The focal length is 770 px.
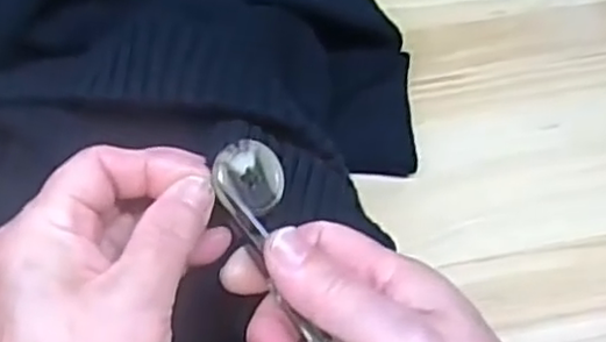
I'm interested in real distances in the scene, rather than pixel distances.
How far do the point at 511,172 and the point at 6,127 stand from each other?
0.921 ft

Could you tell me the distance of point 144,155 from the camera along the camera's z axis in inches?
9.86

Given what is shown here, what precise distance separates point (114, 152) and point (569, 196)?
0.303 metres

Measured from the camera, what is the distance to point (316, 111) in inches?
15.71

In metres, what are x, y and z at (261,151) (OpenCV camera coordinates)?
(-0.015, -0.007, 0.268)

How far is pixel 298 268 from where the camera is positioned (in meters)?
0.238

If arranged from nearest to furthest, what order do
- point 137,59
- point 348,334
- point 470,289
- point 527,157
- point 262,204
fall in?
point 348,334 → point 262,204 → point 137,59 → point 470,289 → point 527,157

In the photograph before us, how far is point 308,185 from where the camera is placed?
294 millimetres

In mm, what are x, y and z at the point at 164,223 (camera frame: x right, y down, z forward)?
(-43, 17, 241)

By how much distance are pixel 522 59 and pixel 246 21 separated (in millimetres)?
220

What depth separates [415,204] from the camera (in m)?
0.439

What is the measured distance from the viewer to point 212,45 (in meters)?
0.331

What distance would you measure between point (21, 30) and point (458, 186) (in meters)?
0.251

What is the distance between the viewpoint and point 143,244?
0.234m

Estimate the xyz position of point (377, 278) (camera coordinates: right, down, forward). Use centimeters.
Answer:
(2.4, 3.5, 25.2)

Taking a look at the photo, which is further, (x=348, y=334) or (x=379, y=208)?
(x=379, y=208)

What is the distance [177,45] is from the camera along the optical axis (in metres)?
0.329

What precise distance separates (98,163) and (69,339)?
0.197ft

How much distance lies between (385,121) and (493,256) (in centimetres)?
9.6

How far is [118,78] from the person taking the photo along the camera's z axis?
32.9 centimetres

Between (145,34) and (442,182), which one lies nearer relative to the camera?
(145,34)

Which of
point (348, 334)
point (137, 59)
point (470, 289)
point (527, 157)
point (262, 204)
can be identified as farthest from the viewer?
point (527, 157)

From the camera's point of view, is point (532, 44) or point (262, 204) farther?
point (532, 44)
